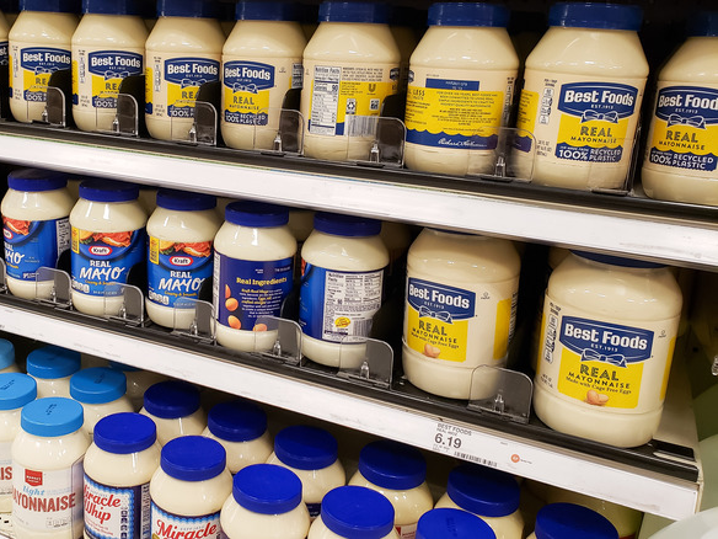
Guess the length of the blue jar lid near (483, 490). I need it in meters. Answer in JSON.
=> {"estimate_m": 0.09}
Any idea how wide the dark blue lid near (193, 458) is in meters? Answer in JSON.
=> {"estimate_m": 0.08}
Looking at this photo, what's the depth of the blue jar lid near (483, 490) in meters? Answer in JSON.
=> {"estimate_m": 1.26}
